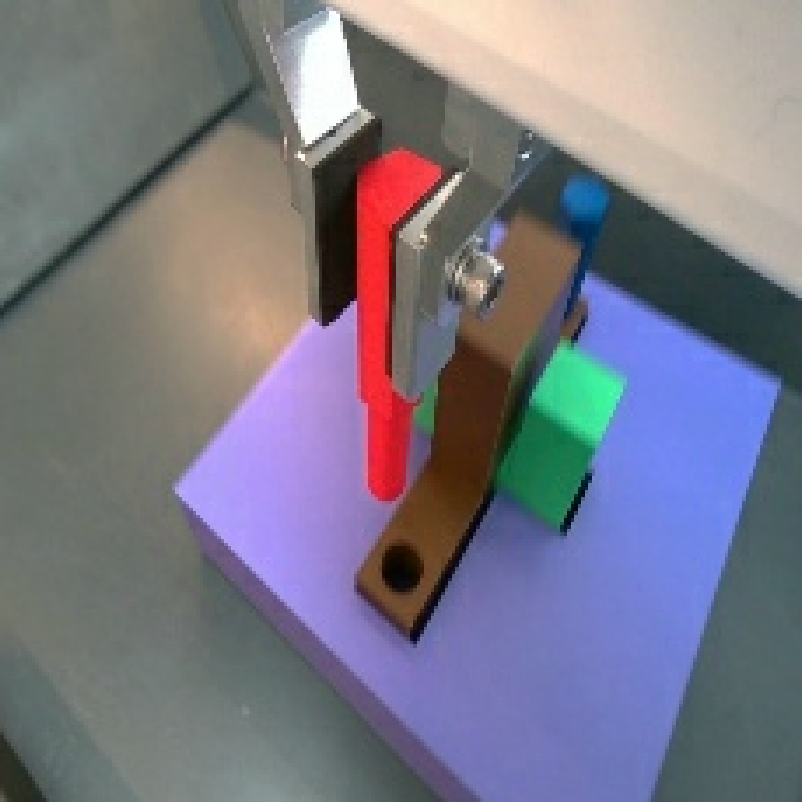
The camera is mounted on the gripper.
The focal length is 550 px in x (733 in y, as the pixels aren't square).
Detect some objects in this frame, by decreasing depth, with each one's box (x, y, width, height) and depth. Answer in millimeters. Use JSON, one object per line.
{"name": "green block", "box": [413, 385, 25, 49], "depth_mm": 278}
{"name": "green block", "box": [497, 343, 126, 186], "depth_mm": 220}
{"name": "brown bracket", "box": [357, 214, 221, 427], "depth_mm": 204}

